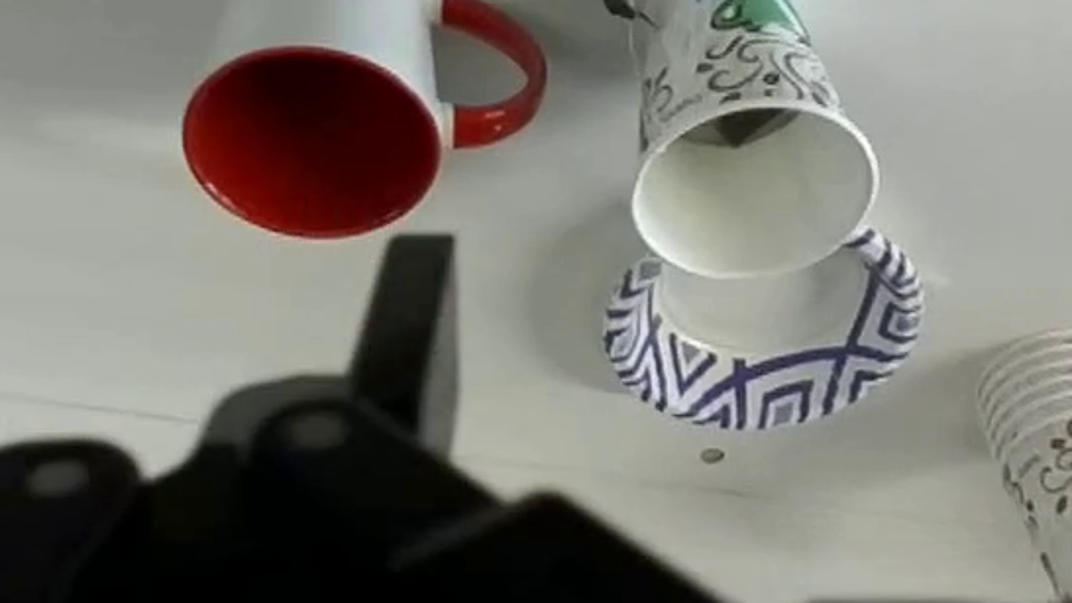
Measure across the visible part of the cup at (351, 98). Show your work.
Physical size ≈ 9.4 cm
Opposite edges: (231, 0), (438, 169)
Apparent size = √((438 − 231)² + (169 − 0)²) = 267 px
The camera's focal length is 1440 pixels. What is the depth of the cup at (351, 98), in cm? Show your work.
Depth = focal length × physical size ÷ apparent size = 1440 × 9.4 ÷ 267 = 50.7 cm
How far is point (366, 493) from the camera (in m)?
0.108
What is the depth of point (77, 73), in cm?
60.6
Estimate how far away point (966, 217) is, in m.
0.679
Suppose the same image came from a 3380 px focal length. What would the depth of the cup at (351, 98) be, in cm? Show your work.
Depth = focal length × physical size ÷ apparent size = 3380 × 9.4 ÷ 267 = 119.0 cm
